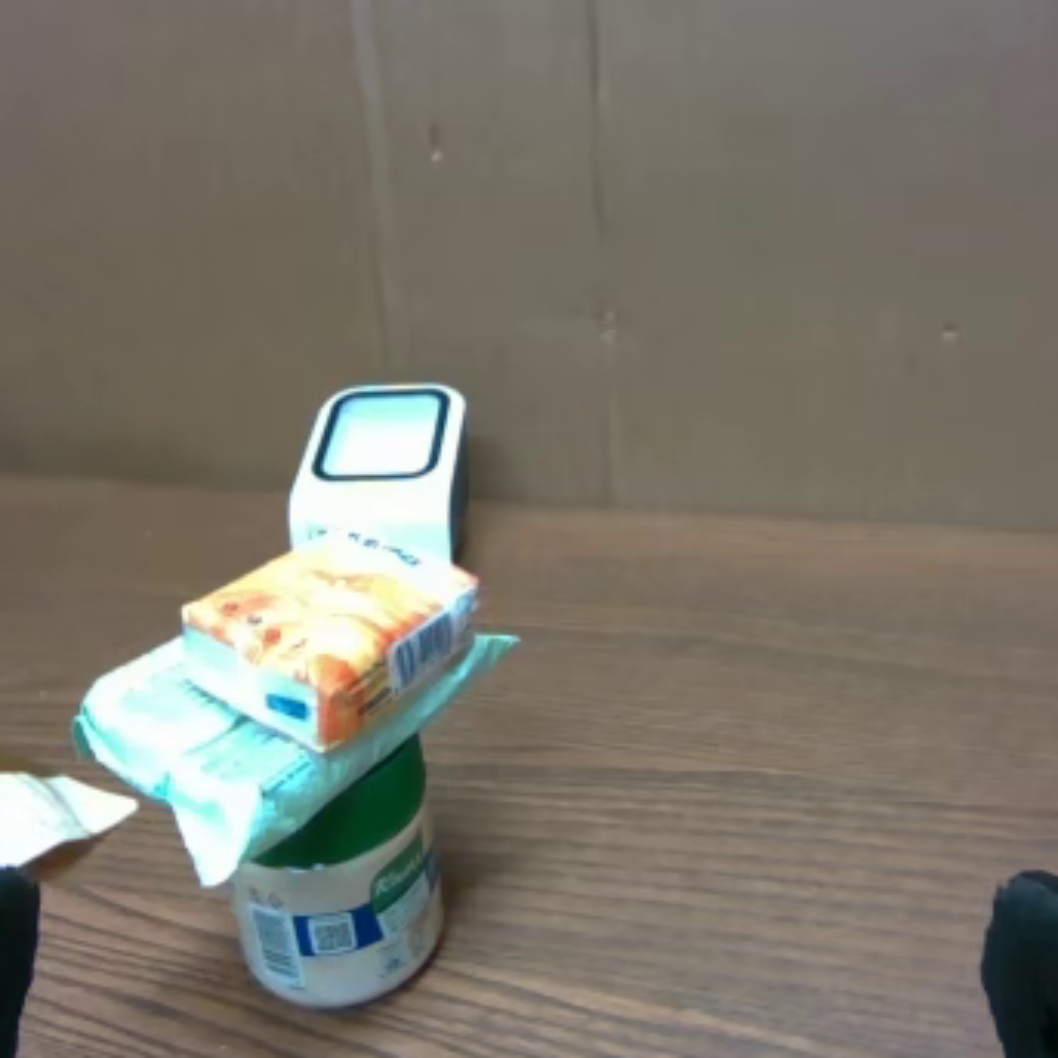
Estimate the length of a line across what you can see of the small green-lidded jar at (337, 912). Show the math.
Actual size ≈ 6.9 cm
Edges: (257, 977), (434, 836)
Size in pixels = √((434 - 257)² + (977 - 836)²) = 226 px
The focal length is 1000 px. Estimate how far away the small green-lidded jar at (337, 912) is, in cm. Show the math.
Distance = focal length × actual size / size in pixels = 1000 × 6.9 / 226 = 30.5 cm
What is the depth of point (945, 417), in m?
0.564
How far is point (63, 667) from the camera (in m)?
0.518
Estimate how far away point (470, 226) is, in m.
0.610
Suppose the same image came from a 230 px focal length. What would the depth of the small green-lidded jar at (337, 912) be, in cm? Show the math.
Distance = focal length × actual size / size in pixels = 230 × 6.9 / 226 = 7.0 cm
